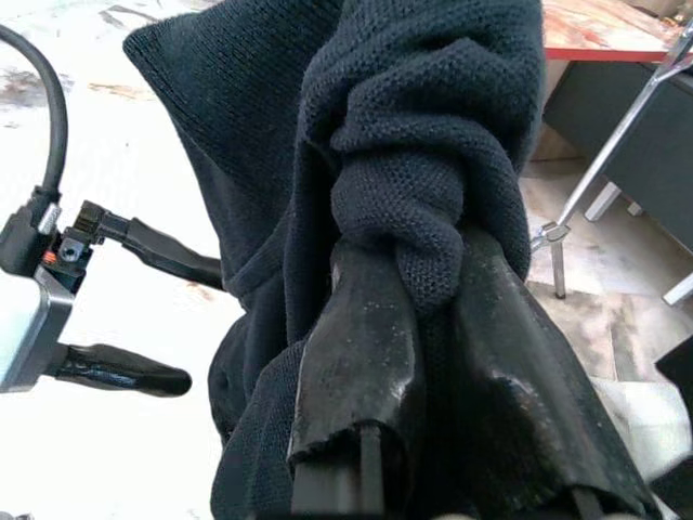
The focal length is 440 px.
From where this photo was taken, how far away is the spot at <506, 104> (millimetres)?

68 mm.

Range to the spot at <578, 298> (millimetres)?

1215 mm.

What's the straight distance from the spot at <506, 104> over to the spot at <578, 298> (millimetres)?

1314 mm.

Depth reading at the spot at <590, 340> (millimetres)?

1118 mm.

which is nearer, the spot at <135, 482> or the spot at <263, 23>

The spot at <263, 23>.

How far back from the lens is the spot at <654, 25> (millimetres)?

925 mm.

